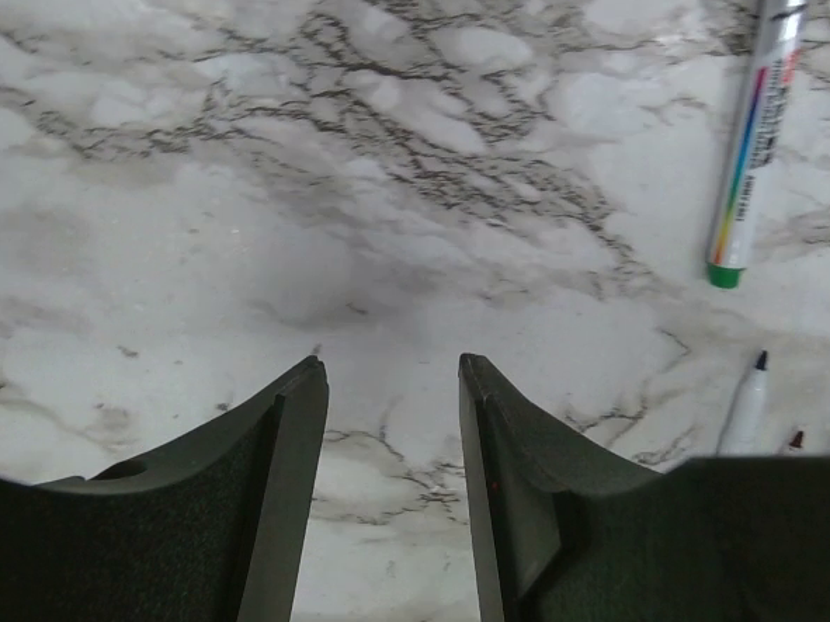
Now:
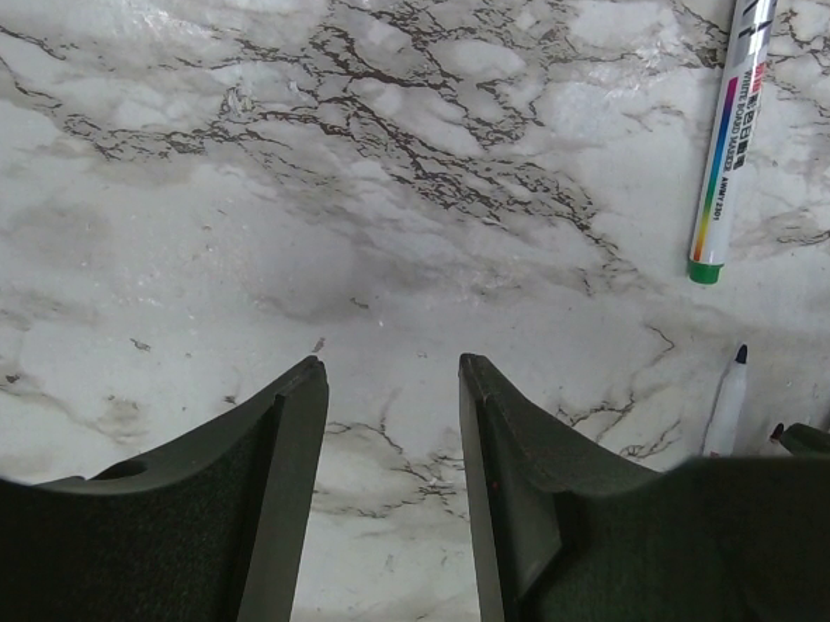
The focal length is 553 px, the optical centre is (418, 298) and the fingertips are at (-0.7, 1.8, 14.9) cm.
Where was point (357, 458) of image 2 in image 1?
[356, 466]
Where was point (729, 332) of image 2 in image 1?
[749, 337]
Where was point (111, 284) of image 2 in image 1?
[95, 290]
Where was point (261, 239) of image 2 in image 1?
[252, 242]
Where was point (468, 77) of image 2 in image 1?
[472, 68]
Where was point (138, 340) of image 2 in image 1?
[125, 347]
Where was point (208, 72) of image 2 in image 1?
[191, 65]
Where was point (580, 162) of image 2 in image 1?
[593, 159]
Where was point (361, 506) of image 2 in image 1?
[361, 513]
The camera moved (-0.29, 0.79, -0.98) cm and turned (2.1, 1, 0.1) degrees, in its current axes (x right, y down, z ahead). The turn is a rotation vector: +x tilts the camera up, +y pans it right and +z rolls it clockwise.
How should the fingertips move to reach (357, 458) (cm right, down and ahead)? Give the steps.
Match in image 1: (356, 466)
Lens distortion: small
Corrected for the turn = (356, 466) rotated by (-2.1, -1, -0.1) degrees = (346, 489)
Disparity in y = 489 - 458 = 31 px
Pixels from centre = 489 - 298 = 191 px
Depth = (focal length * move down - pixels from centre * move ahead) / disparity = (553 * 0.79 - 191 * (-0.98)) / 31 = (436.87 - (-187.18)) / 31 = 624.05 / 31 = 20.1 cm
Right of the camera = (x - centre x) * depth / focal length = (357 - 418) * 20.1 / 553 = -2.2 cm
Down from the camera = (y - centre y) * depth / focal length = (458 - 298) * 20.1 / 553 = 5.8 cm
Offset = (right, down, depth) - fingertips = (-2.2, 5.8, 20.1) - (-0.7, 1.8, 14.9) = (-1.5, 4.0, 5.2) cm
Would the fingertips close on that exact spot? no
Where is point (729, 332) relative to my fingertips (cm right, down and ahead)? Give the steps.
Match in image 1: (749, 337)
Lens distortion: small
Corrected for the turn = (749, 337) rotated by (-2.1, -1, -0.1) degrees = (737, 356)
Disparity in y = 356 - 332 = 24 px
Pixels from centre = 356 - 298 = 58 px
Depth = (focal length * move down - pixels from centre * move ahead) / disparity = (553 * 0.79 - 58 * (-0.98)) / 24 = (436.87 - (-56.84)) / 24 = 493.71 / 24 = 20.6 cm
Right of the camera = (x - centre x) * depth / focal length = (729 - 418) * 20.6 / 553 = 11.6 cm
Down from the camera = (y - centre y) * depth / focal length = (332 - 298) * 20.6 / 553 = 1.3 cm
Offset = (right, down, depth) - fingertips = (11.6, 1.3, 20.6) - (-0.7, 1.8, 14.9) = (12.3, -0.5, 5.7) cm
Would the fingertips close on that exact spot? no
